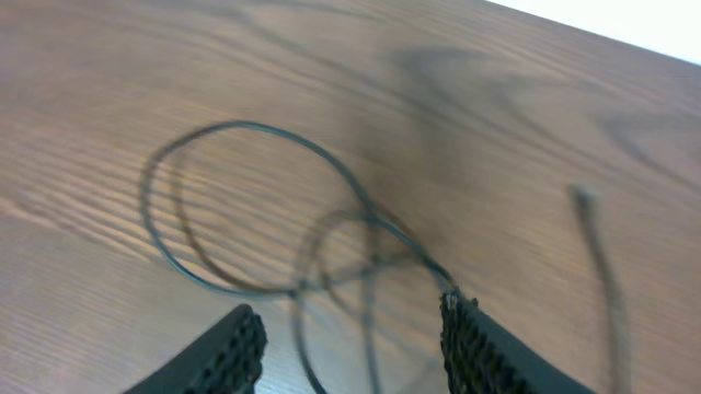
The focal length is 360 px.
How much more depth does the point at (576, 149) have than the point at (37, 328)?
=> 54 millimetres.
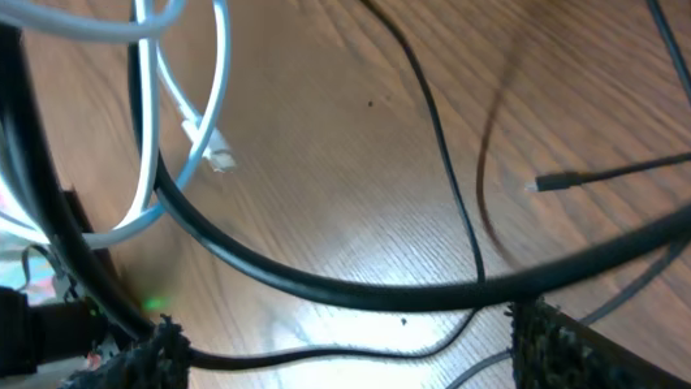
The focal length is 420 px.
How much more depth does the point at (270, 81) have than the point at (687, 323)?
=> 169 millimetres.
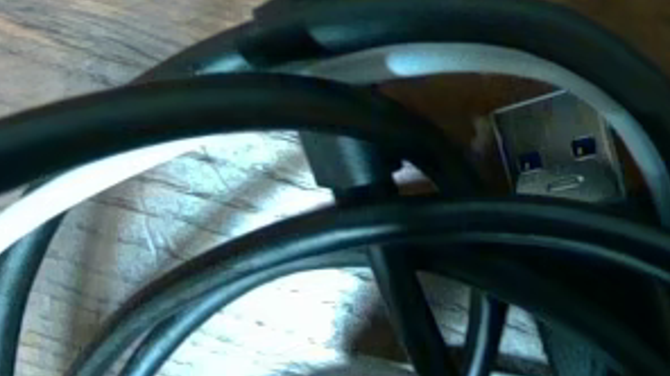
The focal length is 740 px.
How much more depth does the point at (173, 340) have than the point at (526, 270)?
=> 25 millimetres.
